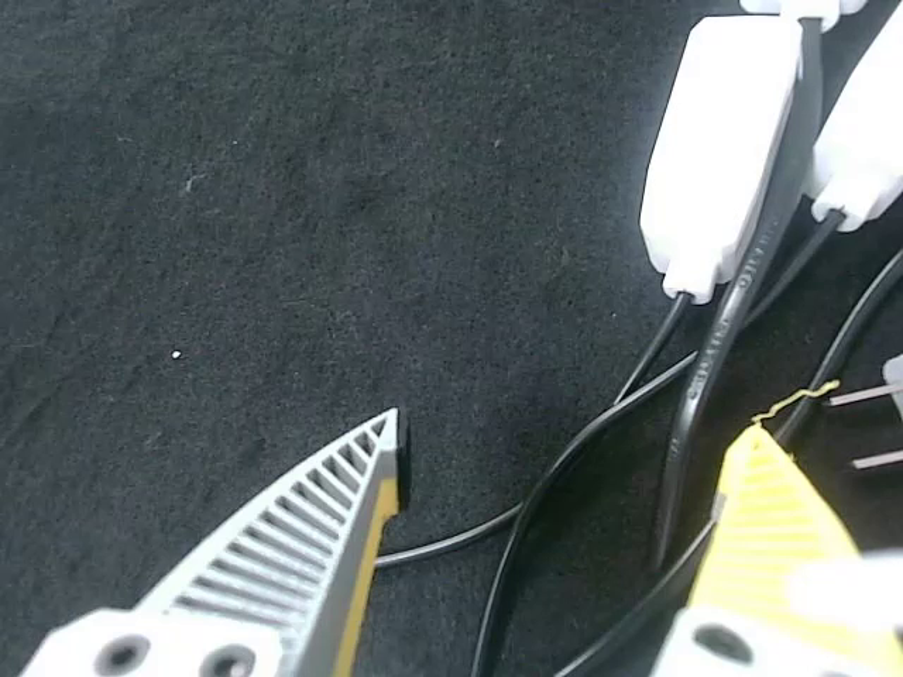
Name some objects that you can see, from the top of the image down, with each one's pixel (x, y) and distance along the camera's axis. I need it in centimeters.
white power adapter: [724, 122], 12.7 cm
white power adapter: [858, 153], 12.6 cm
black cable: [783, 192], 13.0 cm
black cable: [782, 195], 13.0 cm
black cable: [881, 287], 13.7 cm
black cable: [682, 301], 14.1 cm

